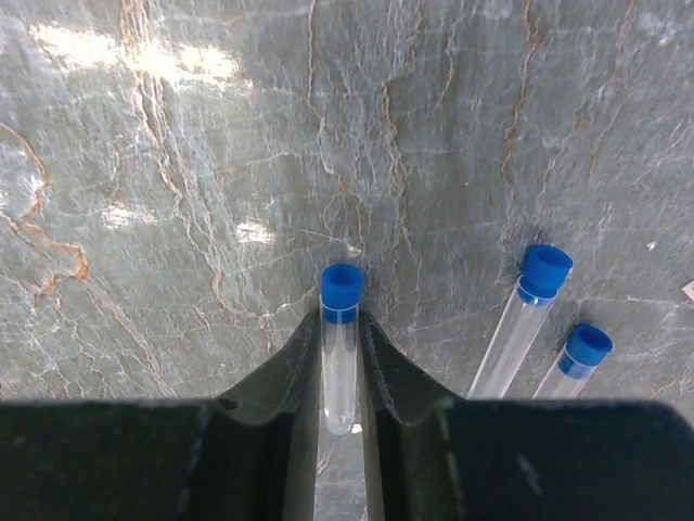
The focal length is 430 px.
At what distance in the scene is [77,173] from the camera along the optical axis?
0.116 meters

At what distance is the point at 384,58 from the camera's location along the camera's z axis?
0.101 m

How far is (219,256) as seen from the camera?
0.134 m

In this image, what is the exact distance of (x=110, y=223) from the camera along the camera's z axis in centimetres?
12.6

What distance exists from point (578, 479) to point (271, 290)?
0.120 m

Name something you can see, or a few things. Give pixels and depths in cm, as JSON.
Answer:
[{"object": "blue-capped tube", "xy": [339, 358], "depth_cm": 15.4}]

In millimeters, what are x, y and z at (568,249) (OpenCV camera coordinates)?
(72, -4, 136)

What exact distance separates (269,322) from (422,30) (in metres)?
0.103

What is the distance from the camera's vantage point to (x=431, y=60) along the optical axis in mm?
101

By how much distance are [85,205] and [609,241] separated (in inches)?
6.34

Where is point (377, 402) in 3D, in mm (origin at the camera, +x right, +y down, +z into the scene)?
(6, 24, 73)

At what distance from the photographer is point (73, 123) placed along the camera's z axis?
0.355 ft

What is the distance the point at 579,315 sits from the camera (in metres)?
0.154

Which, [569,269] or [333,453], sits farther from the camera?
[333,453]

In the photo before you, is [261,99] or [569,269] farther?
[569,269]

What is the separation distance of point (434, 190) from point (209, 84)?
66mm

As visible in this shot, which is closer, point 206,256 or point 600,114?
point 600,114

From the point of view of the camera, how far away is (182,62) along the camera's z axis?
0.329 ft
